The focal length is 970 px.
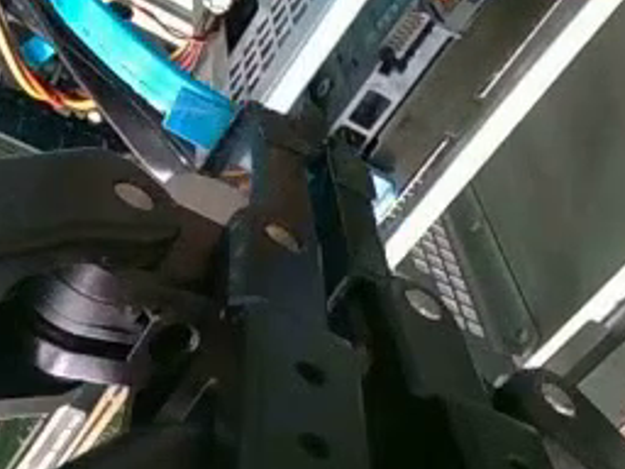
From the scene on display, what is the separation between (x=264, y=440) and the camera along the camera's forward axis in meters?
0.080

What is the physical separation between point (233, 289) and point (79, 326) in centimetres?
1.8

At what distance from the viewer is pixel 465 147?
201 mm

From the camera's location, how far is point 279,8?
0.224 metres

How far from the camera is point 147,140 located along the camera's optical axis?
26.8cm

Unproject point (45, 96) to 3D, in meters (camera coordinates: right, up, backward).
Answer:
(-0.083, 0.043, -0.295)

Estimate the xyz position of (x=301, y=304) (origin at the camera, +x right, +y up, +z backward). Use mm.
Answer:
(-1, -8, -110)

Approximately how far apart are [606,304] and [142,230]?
0.133 metres

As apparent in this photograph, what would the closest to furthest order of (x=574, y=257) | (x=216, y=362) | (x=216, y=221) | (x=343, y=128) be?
(x=216, y=362), (x=216, y=221), (x=343, y=128), (x=574, y=257)

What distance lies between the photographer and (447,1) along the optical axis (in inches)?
6.88

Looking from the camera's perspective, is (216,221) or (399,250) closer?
(216,221)

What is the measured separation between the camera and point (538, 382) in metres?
0.125

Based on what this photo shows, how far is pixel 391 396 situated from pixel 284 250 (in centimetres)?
2.2

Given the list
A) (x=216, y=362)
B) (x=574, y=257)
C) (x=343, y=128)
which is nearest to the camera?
(x=216, y=362)

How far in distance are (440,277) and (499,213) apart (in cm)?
3.7

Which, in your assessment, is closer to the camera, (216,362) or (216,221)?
(216,362)

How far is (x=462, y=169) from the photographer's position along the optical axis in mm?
204

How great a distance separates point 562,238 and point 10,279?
0.653ft

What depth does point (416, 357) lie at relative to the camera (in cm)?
11.5

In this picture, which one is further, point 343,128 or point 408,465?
point 343,128

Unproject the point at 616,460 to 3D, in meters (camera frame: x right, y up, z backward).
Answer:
(0.035, -0.026, -0.115)

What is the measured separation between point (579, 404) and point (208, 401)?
0.055 meters

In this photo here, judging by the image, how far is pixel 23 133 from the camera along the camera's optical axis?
0.311 meters
